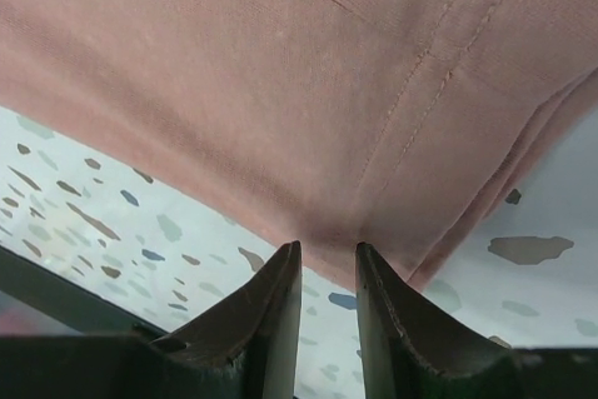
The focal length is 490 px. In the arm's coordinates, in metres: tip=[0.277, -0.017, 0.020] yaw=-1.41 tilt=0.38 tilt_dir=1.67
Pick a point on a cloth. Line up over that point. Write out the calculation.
Cloth: at (344, 65)
Spot straight below the gripper: (339, 228)
Offset right in the image ≈ 0.001 m
Offset up in the image ≈ 0.062 m
Image right, in the arm's axes = (cos(yaw), sin(yaw)) = (cos(-1.41), sin(-1.41)) = (0.160, -0.987)
Image up, in the arm's axes = (-sin(yaw), cos(yaw)) = (0.987, 0.160)
Move = offset right · image right + offset up · image up = 0.001 · (0.160, -0.987) + 0.062 · (0.987, 0.160) = (0.061, 0.009) m
Target = tip + move = (0.277, -0.017) + (0.061, 0.009) = (0.338, -0.008) m
Length of the move = √(0.061² + 0.009²) = 0.062 m
Already lined up (within 0.02 m)? 0.062 ≥ 0.02, so no
